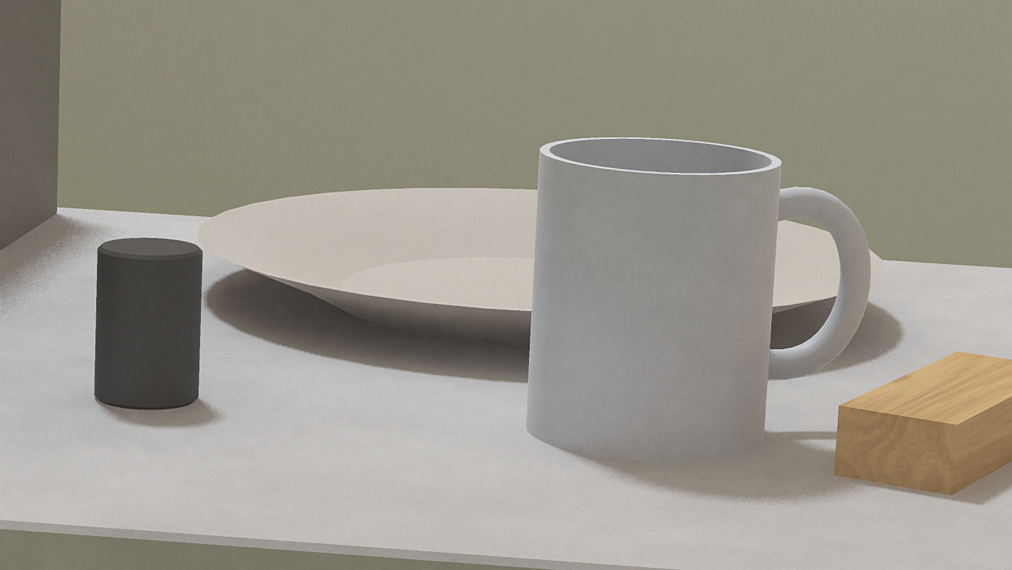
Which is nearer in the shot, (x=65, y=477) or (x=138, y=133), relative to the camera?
(x=65, y=477)

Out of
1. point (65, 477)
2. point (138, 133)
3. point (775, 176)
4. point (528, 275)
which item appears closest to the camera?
point (65, 477)

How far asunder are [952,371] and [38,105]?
45.9 cm

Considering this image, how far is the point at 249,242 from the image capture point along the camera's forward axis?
47.23 inches

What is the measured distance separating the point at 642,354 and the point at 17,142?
40.4cm

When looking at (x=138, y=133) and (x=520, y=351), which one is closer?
(x=520, y=351)

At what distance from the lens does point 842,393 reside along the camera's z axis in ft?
3.500

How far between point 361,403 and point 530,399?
0.207ft

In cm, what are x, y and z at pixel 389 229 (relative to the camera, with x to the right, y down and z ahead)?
(-4.7, -2.3, 127.1)

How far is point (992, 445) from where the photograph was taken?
3.161 ft

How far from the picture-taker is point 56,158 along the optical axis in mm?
1336

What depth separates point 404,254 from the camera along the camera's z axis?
125.4 centimetres

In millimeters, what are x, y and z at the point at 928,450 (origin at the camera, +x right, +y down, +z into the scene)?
(127, 50, 937)

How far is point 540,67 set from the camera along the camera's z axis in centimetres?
382.2

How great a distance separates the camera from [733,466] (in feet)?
3.144

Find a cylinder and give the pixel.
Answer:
[148, 323]

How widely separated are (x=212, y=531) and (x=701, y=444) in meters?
0.176

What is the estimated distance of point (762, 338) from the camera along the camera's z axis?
38.34 inches
